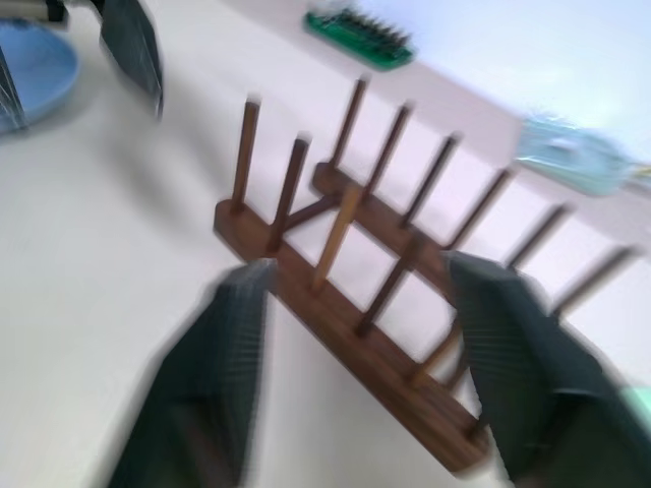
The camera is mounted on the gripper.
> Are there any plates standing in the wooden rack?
No, the rack is empty.
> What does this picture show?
It shows a brown wooden peg rack on a white surface, seen between two dark gripper fingers, with a few other items around it.
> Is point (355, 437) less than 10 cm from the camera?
no
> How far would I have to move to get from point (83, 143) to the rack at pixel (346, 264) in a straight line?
Approximately 21.2 cm.
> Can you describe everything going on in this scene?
A dark brown wooden rack with two rails and upright pegs sits on a white surface, with two dark, blurry gripper fingers in the foreground. Behind it are a green item with dark bristle-like spikes and a pale blue-green translucent item. At the upper left, part of a blue round dish and a dark flat-ended object can be seen.
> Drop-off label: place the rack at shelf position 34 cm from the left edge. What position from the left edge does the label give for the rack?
34 cm
